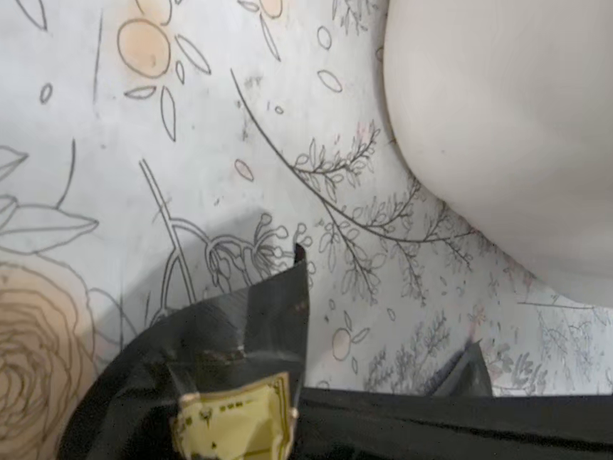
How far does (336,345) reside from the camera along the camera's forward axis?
0.477 feet

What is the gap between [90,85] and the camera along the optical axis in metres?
0.081

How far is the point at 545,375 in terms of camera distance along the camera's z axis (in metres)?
0.298

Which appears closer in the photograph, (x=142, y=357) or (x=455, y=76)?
(x=142, y=357)

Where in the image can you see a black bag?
(199, 327)

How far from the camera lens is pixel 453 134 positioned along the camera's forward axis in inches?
5.86

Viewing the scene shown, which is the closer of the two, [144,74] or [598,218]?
[144,74]

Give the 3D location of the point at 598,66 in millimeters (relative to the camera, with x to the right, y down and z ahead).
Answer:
(57, -32, 118)

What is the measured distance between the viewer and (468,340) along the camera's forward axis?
21.8 centimetres

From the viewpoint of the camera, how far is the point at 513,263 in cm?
25.9

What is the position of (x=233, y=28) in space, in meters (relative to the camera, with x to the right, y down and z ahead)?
(-0.018, -0.044, 0.111)

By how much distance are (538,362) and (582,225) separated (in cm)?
14.7

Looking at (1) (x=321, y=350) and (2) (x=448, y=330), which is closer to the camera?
(1) (x=321, y=350)

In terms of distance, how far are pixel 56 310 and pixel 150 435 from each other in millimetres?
30

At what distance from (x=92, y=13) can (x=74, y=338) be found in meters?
0.057

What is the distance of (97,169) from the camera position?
0.083 meters

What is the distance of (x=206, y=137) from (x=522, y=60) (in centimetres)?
7.6

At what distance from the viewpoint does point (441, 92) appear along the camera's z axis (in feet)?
0.474
